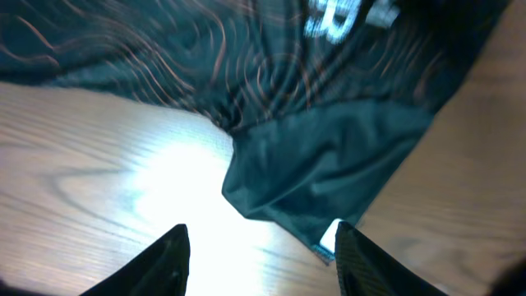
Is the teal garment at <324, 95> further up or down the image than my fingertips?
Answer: up
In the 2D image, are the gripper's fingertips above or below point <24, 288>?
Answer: above
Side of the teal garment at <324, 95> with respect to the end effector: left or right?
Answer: right
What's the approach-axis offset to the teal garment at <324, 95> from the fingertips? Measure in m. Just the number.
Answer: 0.210
